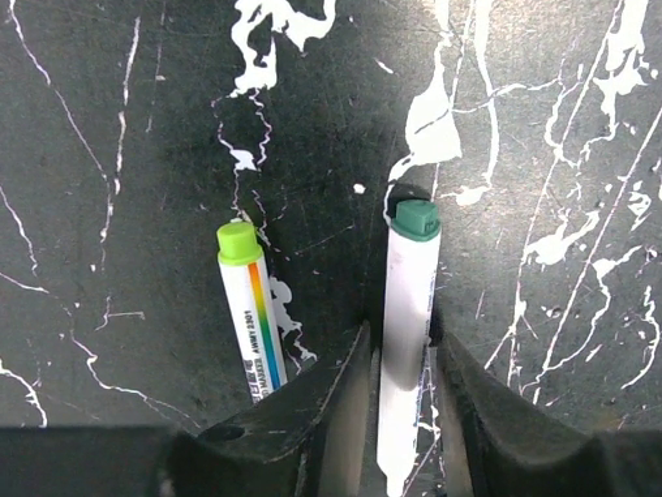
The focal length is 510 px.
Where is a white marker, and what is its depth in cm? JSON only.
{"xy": [415, 227], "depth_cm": 12.5}
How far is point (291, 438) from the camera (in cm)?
6.8
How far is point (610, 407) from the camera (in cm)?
17.7
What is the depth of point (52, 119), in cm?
11.1
